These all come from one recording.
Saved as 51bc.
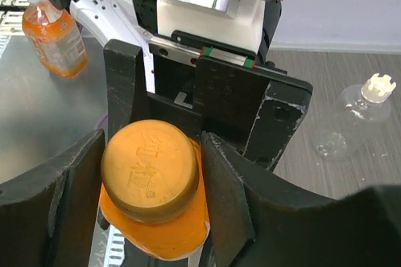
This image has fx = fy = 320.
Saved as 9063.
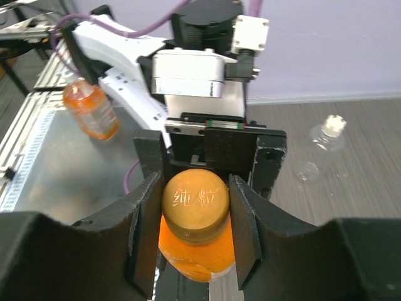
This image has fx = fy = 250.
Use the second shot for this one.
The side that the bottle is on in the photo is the left.
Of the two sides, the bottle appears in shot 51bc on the right.
